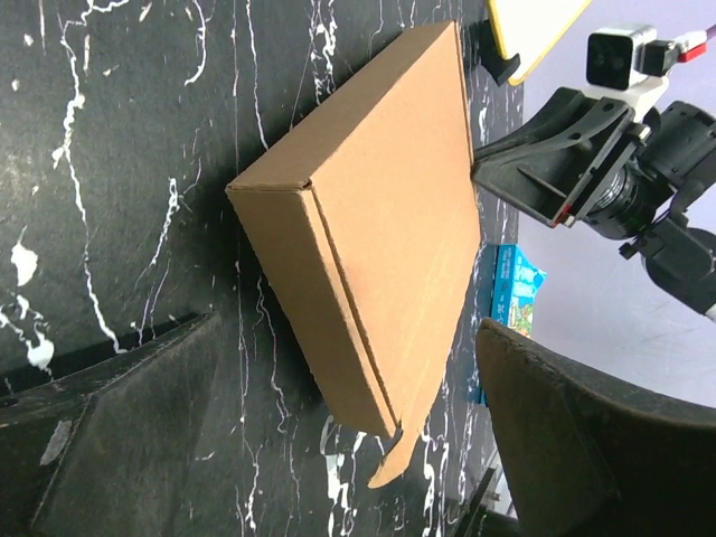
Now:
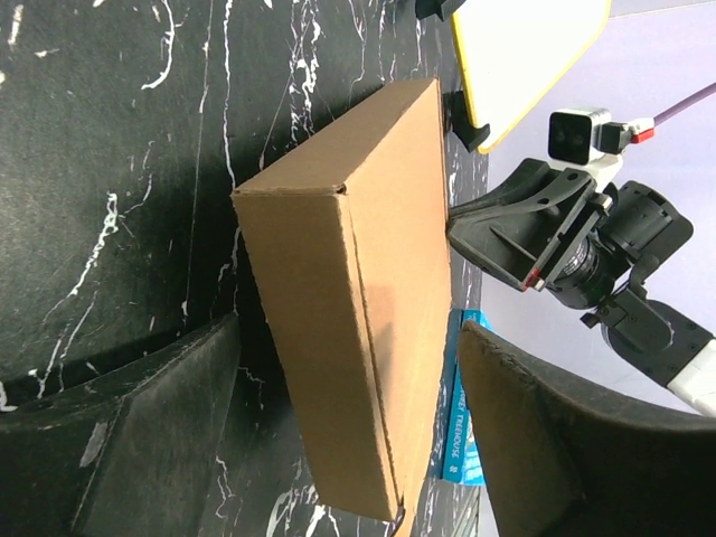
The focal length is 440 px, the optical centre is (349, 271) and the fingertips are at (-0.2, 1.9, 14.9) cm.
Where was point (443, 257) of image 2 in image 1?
[467, 202]
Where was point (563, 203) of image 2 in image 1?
[596, 136]
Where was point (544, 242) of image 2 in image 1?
[575, 178]
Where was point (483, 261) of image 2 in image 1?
[511, 201]
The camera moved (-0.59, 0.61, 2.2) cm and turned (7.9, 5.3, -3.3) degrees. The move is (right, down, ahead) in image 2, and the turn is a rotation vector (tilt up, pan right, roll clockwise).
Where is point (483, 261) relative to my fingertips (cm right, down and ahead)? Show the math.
Match in image 1: (511, 201)
Lens distortion: small
Without the rotation = (511, 201) rotated by (-7.9, -5.3, 3.3) degrees = (467, 271)
Disparity in x = 467 - 483 = -16 px
Pixels from centre = 467 - 349 = 118 px
Depth = (focal length · move right - pixels from centre · move ahead) / disparity = (440 · (-0.59) - 118 · 2.2) / (-16) = (-259.6 - 259.6) / (-16) = -519.2 / (-16) = 32.5 cm
Right of the camera = (x - centre x) · depth / focal length = (483 - 349) · 32.5 / 440 = 9.9 cm
Down from the camera = (y - centre y) · depth / focal length = (261 - 271) · 32.5 / 440 = -0.7 cm
From the fingertips = (right, down, depth) - fingertips = (9.9, -0.7, 32.5) - (-0.2, 1.9, 14.9) = (10.1, -2.6, 17.6) cm
Would the fingertips close on that exact spot? no
